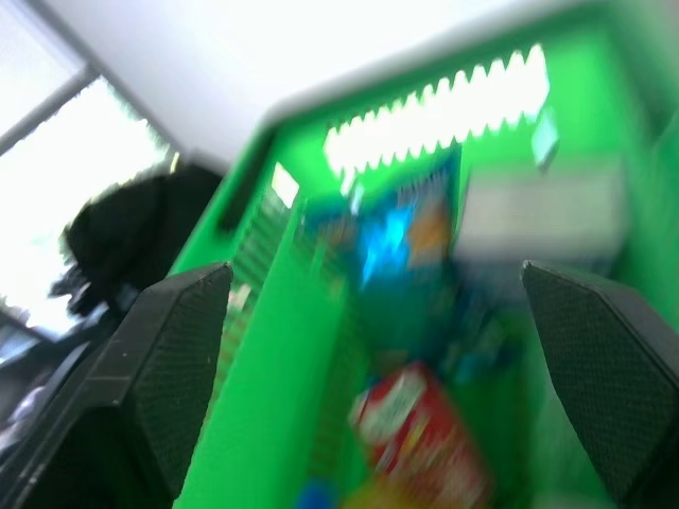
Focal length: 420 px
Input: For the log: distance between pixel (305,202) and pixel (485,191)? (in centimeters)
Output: Around 14 centimeters, point to point.
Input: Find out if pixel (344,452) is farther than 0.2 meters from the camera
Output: yes
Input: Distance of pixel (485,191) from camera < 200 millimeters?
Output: no
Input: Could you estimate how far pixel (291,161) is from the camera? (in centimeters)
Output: 32 centimeters, roughly.
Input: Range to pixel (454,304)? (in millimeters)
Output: Somewhere near 279 millimeters.
